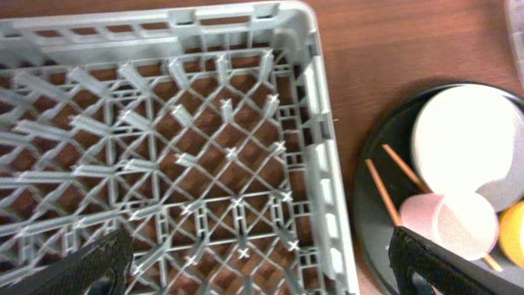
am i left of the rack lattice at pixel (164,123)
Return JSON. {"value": false}
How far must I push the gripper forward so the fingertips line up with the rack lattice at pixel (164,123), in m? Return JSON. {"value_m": 0.270}
